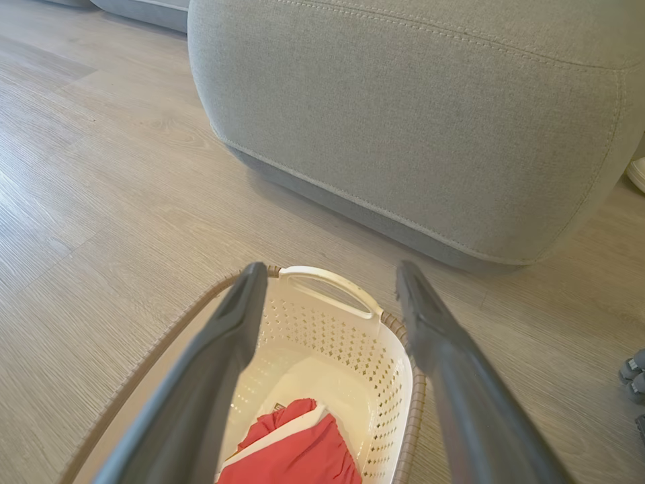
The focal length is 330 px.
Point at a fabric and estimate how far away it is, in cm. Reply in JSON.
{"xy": [449, 109], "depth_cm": 30.8}
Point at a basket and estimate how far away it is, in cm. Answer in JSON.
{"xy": [330, 357], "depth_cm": 42.0}
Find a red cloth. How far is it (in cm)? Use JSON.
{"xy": [308, 459], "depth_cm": 32.2}
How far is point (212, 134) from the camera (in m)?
0.757
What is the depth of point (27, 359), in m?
0.431
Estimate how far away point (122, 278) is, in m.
0.510
